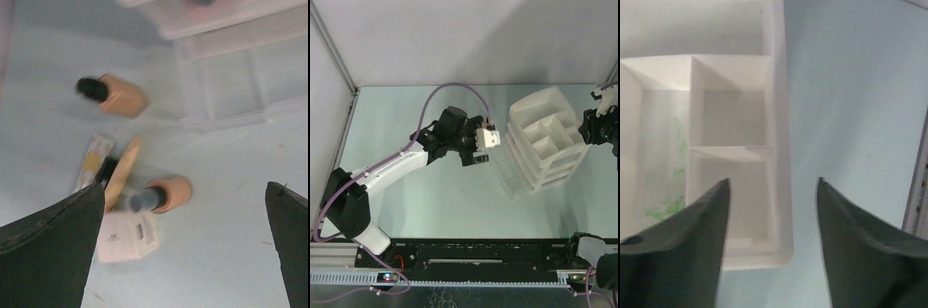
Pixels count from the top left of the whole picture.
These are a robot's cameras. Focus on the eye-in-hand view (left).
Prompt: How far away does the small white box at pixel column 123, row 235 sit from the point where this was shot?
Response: 31.0 cm

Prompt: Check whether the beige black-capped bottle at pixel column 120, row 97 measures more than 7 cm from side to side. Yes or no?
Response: No

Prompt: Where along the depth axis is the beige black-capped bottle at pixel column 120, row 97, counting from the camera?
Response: 29.8 cm

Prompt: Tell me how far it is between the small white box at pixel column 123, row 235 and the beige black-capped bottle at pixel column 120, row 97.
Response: 15.4 cm

